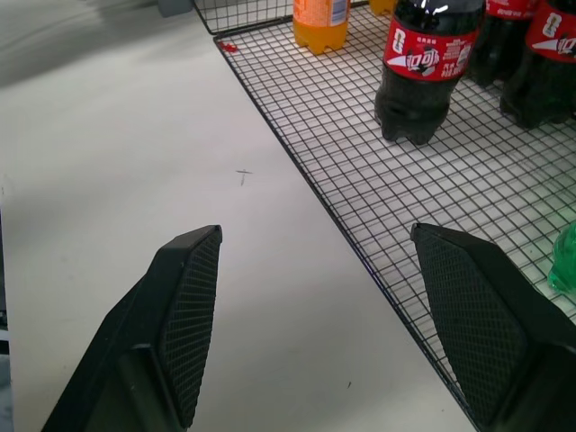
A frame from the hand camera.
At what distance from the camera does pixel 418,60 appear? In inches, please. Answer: ~9.7 inches
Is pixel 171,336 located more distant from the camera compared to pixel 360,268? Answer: no
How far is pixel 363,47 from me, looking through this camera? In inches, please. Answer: ~15.7 inches
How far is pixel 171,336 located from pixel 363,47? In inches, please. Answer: ~16.2 inches
